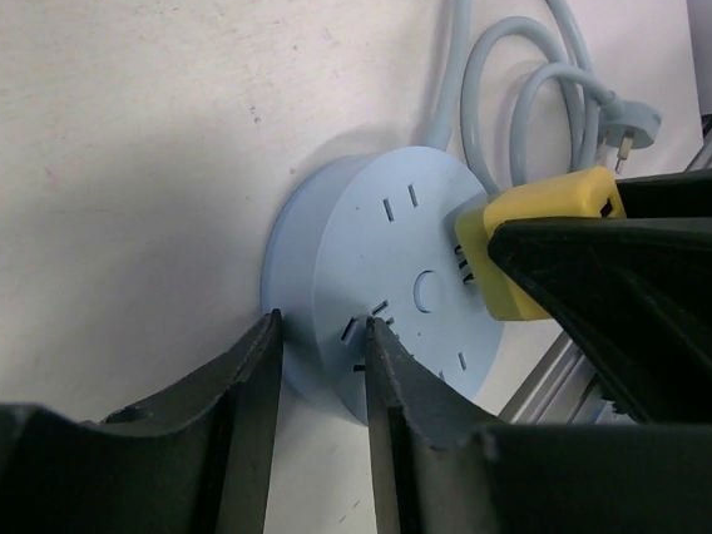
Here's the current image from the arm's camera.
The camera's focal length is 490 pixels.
1. How far back from the lens is the spot at pixel column 79, row 285, in cm?
Around 12.4 cm
2. Quick one: the spot at pixel column 573, row 117 or the spot at pixel column 248, row 62, which is farther out from the camera?
The spot at pixel column 573, row 117
3. Could you tell me how far apart the spot at pixel column 212, row 72 and the spot at pixel column 59, row 385 really are, in cm?
Around 9.8 cm
4. How far from the spot at pixel column 79, row 285 is the spot at pixel column 295, row 504, in cm?
Around 10.4 cm
5. Could you check if the spot at pixel column 408, row 416 is closer to the camera than 5 cm?
No
6. When you look at this picture and think about how far things are from the camera, which would you say is nearer, the spot at pixel column 212, row 72 or the spot at pixel column 59, row 385?
The spot at pixel column 59, row 385
7. Is distance camera to the spot at pixel column 295, row 504 smaller than 9.2 cm?
No
